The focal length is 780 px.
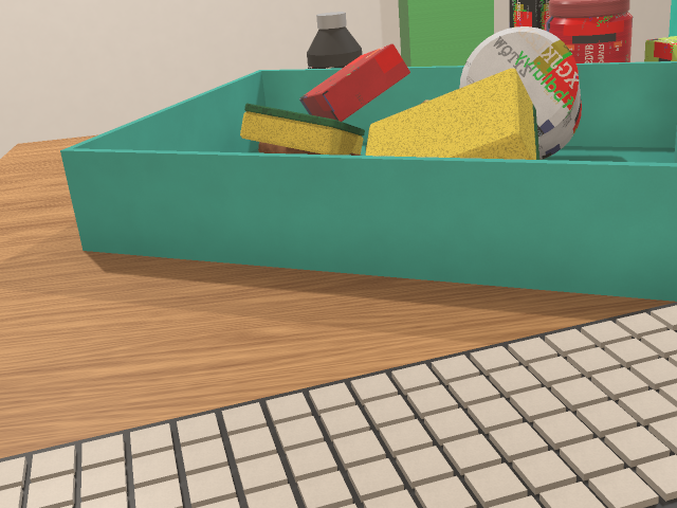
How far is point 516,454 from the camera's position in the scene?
0.940ft

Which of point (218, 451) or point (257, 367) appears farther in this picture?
point (257, 367)

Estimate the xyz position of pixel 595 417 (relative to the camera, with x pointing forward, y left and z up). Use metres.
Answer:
(0.303, -0.099, -0.063)

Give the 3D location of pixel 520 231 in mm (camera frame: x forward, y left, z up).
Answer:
(438, -102, 13)

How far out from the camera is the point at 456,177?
440 mm

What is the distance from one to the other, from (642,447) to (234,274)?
28.9cm

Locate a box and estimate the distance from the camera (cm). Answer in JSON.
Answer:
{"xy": [355, 84], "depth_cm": 60.8}

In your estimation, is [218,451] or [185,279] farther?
[185,279]

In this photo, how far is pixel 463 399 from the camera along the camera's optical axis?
0.322 metres

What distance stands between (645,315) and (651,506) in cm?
13.3

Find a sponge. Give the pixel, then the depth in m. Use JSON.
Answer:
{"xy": [300, 131], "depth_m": 0.583}

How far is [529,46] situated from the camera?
0.570 m

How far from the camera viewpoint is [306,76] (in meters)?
0.771

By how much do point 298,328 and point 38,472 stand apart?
164 mm

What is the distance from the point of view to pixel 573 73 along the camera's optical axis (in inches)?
22.12

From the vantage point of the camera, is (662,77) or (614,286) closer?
(614,286)

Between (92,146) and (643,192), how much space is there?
1.223 feet

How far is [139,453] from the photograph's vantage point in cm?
30.7

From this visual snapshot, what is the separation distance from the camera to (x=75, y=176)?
54.5 cm
